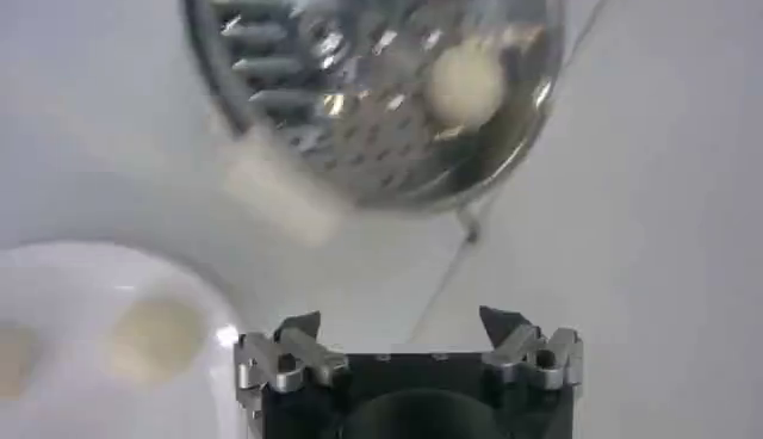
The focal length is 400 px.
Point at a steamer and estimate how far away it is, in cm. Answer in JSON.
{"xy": [239, 82], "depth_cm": 27.4}
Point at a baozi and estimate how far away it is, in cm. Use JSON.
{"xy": [466, 81], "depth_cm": 35.7}
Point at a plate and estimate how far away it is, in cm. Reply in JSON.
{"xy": [59, 286], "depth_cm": 34.9}
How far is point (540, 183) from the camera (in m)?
0.57
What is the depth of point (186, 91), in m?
0.39
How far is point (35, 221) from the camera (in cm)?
34.0
